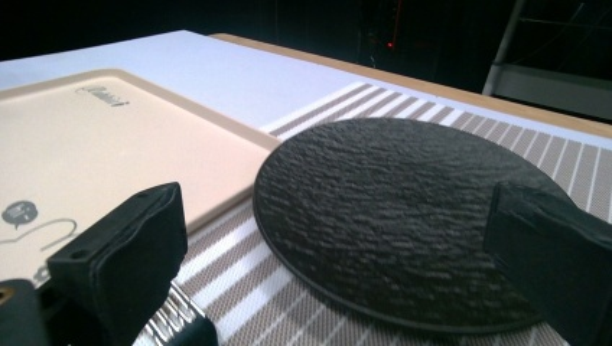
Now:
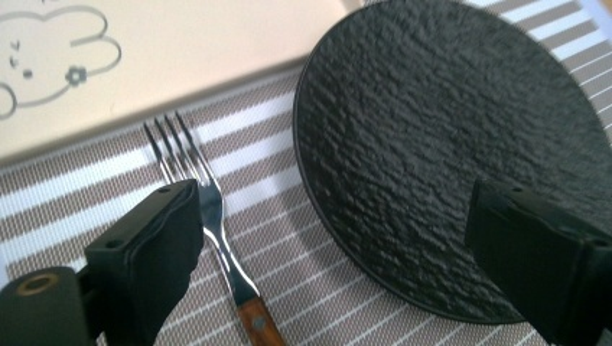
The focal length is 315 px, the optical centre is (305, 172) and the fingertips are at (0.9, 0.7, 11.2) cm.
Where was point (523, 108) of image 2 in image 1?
[439, 159]
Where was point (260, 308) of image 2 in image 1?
out of view
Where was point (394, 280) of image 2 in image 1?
[420, 318]
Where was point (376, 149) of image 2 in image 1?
[342, 226]
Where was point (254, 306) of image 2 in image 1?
out of view
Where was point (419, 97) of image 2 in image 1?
[357, 181]
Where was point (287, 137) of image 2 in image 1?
[261, 250]
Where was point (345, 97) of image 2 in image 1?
[297, 199]
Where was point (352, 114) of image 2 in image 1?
[309, 209]
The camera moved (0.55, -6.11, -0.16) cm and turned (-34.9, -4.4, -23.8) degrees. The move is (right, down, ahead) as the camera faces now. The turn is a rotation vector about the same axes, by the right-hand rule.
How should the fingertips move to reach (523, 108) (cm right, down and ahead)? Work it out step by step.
In image 1: (439, 159)
Lens distortion: small
With the camera's turn undone = (439, 159) rotated by (34.9, 4.4, 23.8) degrees = (534, 18)
Shift in y = 18 - 108 = -90 px
Pixels from centre = 18 - 172 = -154 px
Depth = (focal length * move down - pixels from centre * move ahead) / shift = (315 * (-6.11) - (-154) * (-0.16)) / (-90) = (-1924.65 - 24.64) / (-90) = -1949.29 / (-90) = 21.7 cm
Right of the camera ≈ 15.2 cm
Down from the camera ≈ -4.4 cm
From the fingertips = (right, down, depth) - fingertips = (15.2, -4.4, 21.7) - (0.9, 0.7, 11.2) = (14.3, -5.1, 10.5) cm
Between the fingers? no
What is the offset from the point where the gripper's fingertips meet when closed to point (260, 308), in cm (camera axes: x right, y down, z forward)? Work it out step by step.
In image 1: out of view, so can't triangulate
Depth by eye ≈ 15.3 cm
Right of the camera = (x - centre x) * depth / focal length = (260 - 305) * 15.3 / 315 = -2.2 cm
Down from the camera = (y - centre y) * depth / focal length = (308 - 172) * 15.3 / 315 = 6.6 cm
From the fingertips = (right, down, depth) - fingertips = (-2.2, 6.6, 15.3) - (0.9, 0.7, 11.2) = (-3.1, 5.9, 4.1) cm
Between the fingers? no
